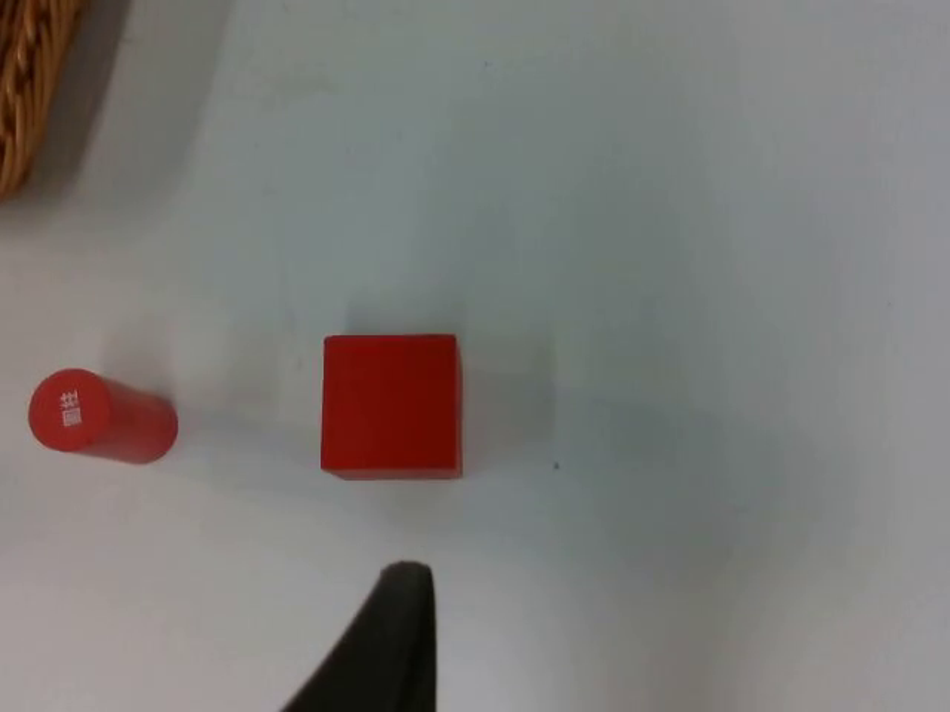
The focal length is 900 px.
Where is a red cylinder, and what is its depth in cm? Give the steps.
Position in the image: (83, 414)
Edges: (97, 456), (110, 379)
Span in the image = √((110 - 97)² + (456 - 379)²) = 78 px
Actual span ≈ 2.7 cm
Distance = focal length · actual span / span in the image = 900 · 2.7 / 78 = 31.2 cm
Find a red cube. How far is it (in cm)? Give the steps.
Position in the image: (391, 386)
Edges: (322, 407), (459, 407)
Span in the image = 459 - 322 = 137 px
Actual span ≈ 4.7 cm
Distance = focal length · actual span / span in the image = 900 · 4.7 / 137 = 30.9 cm
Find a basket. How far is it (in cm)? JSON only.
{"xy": [37, 28], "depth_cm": 34.4}
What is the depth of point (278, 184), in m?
0.386
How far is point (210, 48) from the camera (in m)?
0.400
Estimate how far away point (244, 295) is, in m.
0.376
